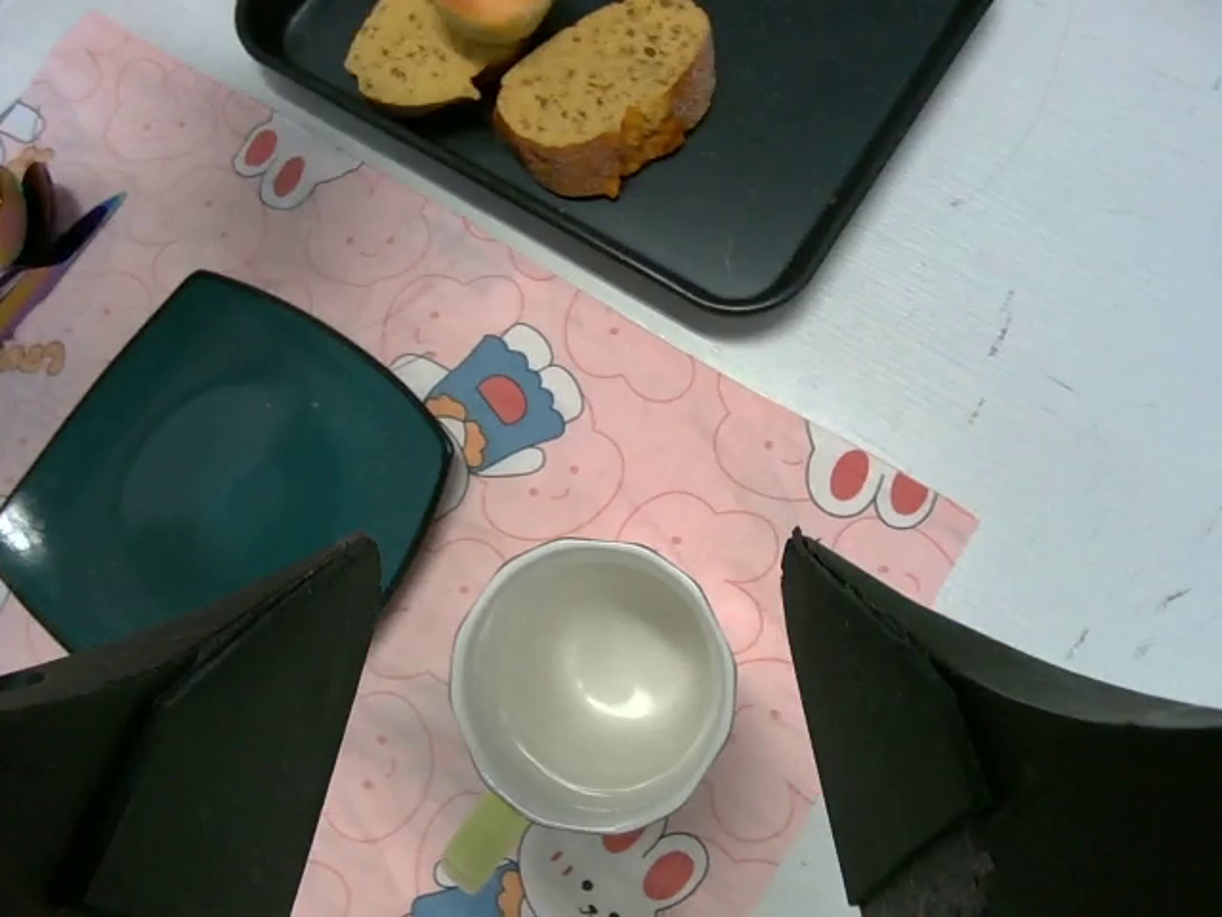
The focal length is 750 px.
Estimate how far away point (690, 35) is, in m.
0.353
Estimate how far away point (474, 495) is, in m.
0.345
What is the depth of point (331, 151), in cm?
39.1
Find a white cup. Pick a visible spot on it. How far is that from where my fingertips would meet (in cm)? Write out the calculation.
Where the fingertips would meet: pixel (579, 553), depth ≈ 14.9 cm
White cup: pixel (592, 677), depth ≈ 31.0 cm
Ahead = object depth − fingertip depth = 31.0 − 14.9 = 16.1 cm
Right of the fingertips ≈ -0.2 cm
Down from the fingertips ≈ 6.9 cm
Total distance = √(ahead² + right² + down²) = √(16.1² + (-0.2)² + 6.9²) = 17.5 cm
